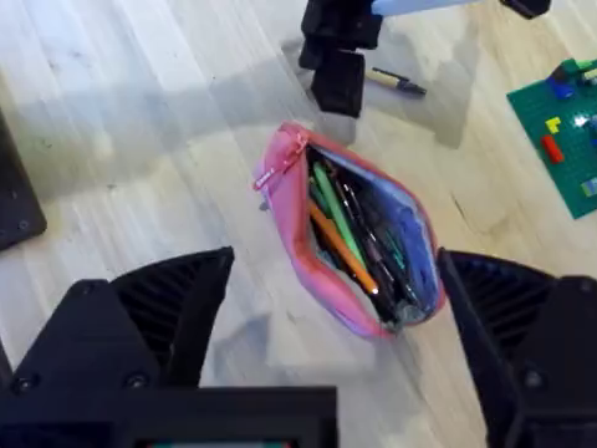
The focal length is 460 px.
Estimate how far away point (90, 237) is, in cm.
43.7
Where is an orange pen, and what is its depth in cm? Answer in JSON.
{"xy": [327, 225], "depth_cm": 42.3}
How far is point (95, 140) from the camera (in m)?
0.46
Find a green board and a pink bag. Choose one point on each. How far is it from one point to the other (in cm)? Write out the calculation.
Green board: at (537, 103), depth ~ 52.6 cm
Pink bag: at (282, 169), depth ~ 39.3 cm
Difference across the image ~ 29.5 cm
Depth difference = 52.6 - 39.3 = 13.3 cm
Straight-line distance = sqrt(difference across the image**2 + depth difference**2) = sqrt(29.5**2 + 13.3**2) = 32.4 cm
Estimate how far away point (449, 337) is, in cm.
45.5
